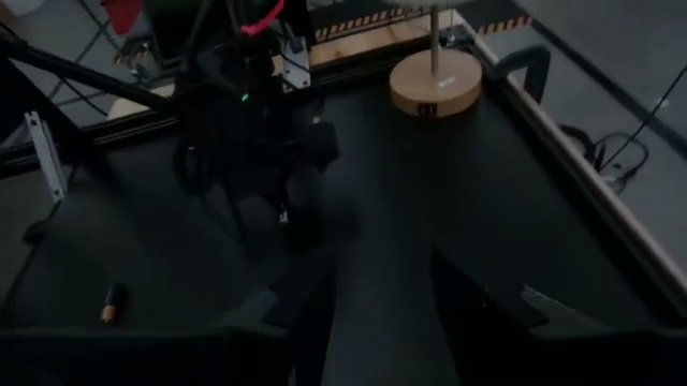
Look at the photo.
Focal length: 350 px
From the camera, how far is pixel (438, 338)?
33.1 centimeters.

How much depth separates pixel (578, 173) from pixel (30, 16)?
369.4 centimeters.

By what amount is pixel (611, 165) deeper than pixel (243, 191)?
103.6 centimeters.

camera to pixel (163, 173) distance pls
56.9 centimeters.

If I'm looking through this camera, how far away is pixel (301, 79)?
62.6 centimeters.

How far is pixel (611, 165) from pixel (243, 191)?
156.6 centimeters.

